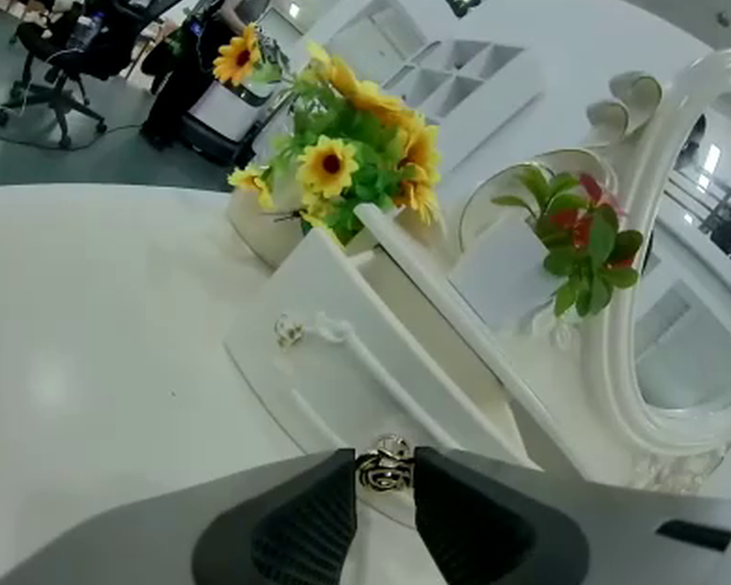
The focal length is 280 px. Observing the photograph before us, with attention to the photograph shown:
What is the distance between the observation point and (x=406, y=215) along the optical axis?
215 millimetres

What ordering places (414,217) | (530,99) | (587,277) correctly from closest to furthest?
1. (587,277)
2. (414,217)
3. (530,99)

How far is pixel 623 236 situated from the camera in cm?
15.3

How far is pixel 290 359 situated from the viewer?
0.122 metres

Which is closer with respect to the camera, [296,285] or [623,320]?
[296,285]

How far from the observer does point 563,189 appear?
0.187m

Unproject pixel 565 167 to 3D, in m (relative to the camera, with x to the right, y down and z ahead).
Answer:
(0.195, -0.129, 0.232)

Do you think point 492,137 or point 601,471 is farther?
point 492,137

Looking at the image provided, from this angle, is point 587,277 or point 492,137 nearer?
point 587,277

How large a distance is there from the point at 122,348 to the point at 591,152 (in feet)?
1.258

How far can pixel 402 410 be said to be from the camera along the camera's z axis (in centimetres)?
11.8

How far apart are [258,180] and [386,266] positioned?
0.291ft

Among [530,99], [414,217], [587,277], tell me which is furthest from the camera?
[530,99]

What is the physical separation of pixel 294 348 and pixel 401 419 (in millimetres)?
57

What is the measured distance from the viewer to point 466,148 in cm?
131.2

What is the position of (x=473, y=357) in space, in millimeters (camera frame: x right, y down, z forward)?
(67, 40, 164)

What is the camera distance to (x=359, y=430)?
122 mm

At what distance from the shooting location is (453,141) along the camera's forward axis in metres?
1.286

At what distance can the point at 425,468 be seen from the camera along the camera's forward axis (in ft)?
0.300

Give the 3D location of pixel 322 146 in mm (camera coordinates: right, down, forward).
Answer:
(-23, -78, 144)

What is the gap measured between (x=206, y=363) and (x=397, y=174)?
16.9 cm

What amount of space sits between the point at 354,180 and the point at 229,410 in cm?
14.8

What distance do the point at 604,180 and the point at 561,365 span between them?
0.676ft
